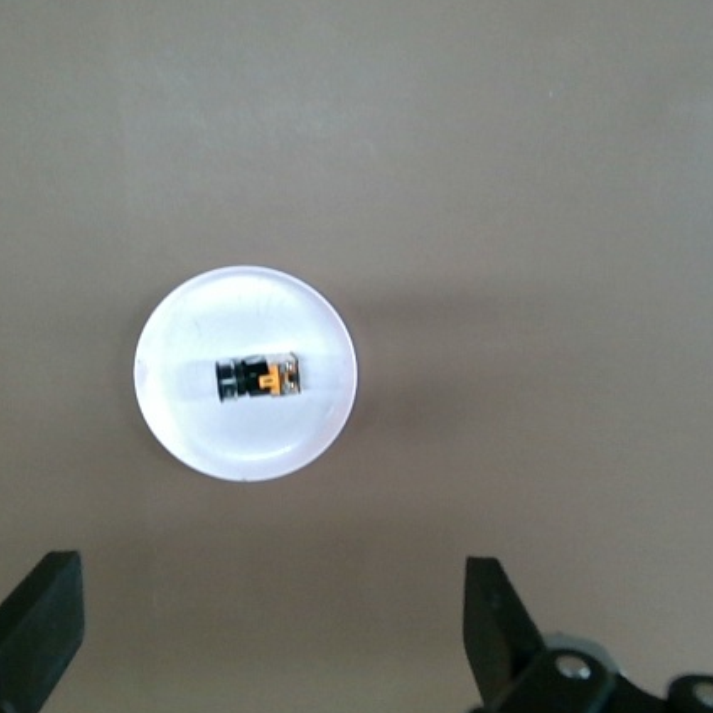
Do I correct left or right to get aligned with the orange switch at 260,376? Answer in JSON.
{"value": "left"}
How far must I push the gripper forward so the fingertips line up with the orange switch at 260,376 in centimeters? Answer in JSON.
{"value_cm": 36.3}
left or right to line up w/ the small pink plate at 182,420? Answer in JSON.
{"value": "left"}
